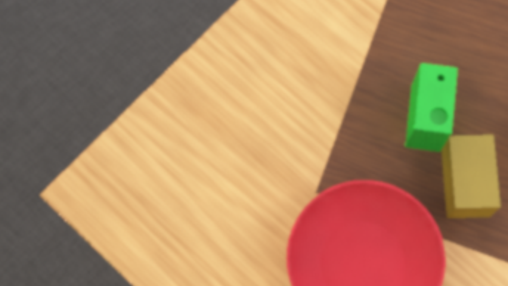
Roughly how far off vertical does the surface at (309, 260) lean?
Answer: 63 degrees
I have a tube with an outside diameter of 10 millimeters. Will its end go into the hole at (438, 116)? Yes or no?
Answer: yes
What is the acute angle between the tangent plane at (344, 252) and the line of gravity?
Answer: 90 degrees
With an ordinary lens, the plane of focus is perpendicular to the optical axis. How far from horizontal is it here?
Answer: 15 degrees
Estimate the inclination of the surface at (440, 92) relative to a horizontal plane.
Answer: 0 degrees
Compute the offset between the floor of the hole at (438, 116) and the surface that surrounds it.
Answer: 6 millimeters
